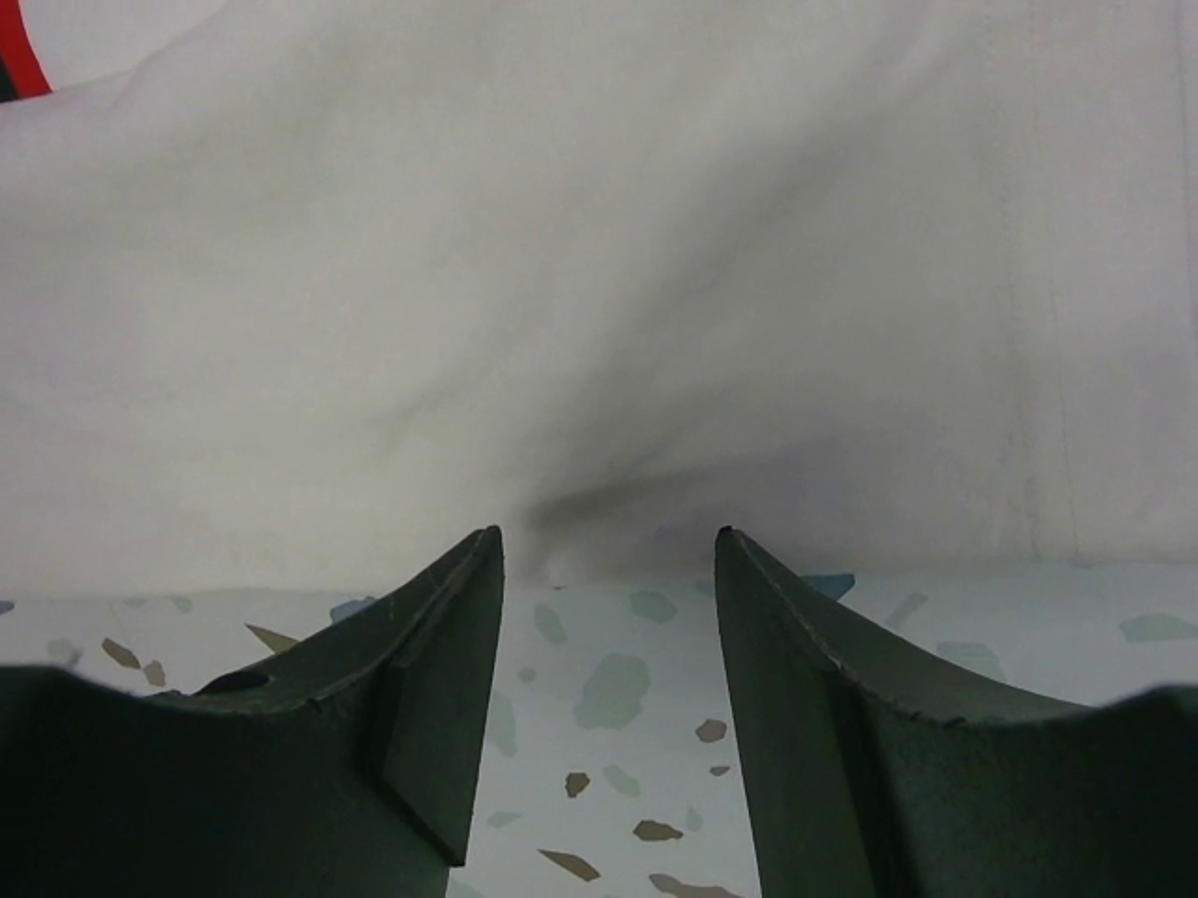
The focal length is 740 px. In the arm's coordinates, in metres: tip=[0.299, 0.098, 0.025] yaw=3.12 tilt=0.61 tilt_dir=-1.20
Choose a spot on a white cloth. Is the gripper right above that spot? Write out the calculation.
White cloth: at (371, 279)
Where the gripper would land: (627, 517)
Gap right in the image ≈ -0.057 m
Gap up in the image ≈ 0.051 m
Image right, in the arm's axes = (cos(yaw), sin(yaw)) = (cos(3.12), sin(3.12)) = (-1.000, 0.022)
Image up, in the arm's axes = (-sin(yaw), cos(yaw)) = (-0.022, -1.000)
Move = gap right × image right + gap up × image up = -0.057 × (-1.000, 0.022) + 0.051 × (-0.022, -1.000) = (0.056, -0.052) m
Goal = tip + move = (0.299, 0.098) + (0.056, -0.052) = (0.355, 0.046) m
Distance to move = √(0.056² + (-0.052)²) = 0.076 m
Lined up (within 0.02 m)? 0.076 ≥ 0.02, so no
